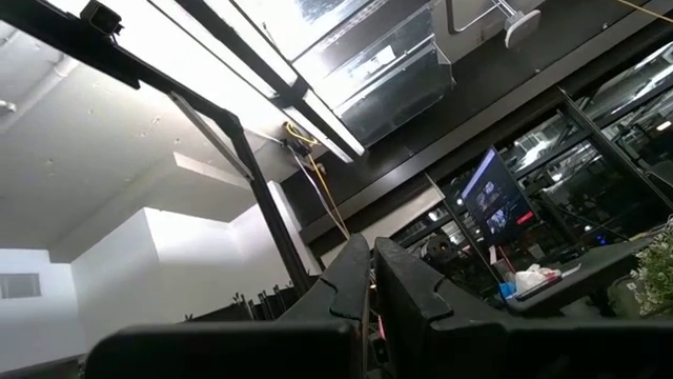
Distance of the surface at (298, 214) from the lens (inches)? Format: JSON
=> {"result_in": 148}
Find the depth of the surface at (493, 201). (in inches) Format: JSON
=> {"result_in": 56}
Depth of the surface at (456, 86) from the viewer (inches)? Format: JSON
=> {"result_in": 139}
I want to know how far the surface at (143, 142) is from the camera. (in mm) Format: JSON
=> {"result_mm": 2759}
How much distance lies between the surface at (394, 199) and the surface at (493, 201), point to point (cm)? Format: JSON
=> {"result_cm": 221}
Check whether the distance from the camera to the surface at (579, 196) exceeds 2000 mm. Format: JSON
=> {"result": true}
